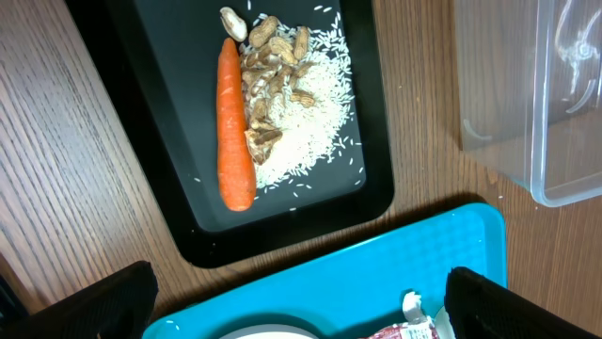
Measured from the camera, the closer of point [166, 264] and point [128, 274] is point [128, 274].
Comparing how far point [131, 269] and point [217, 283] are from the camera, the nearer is point [131, 269].
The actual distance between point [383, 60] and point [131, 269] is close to 249 mm.
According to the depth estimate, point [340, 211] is 292 mm from the camera.
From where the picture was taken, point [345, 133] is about 279 mm away.
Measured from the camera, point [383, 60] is 266 mm away.
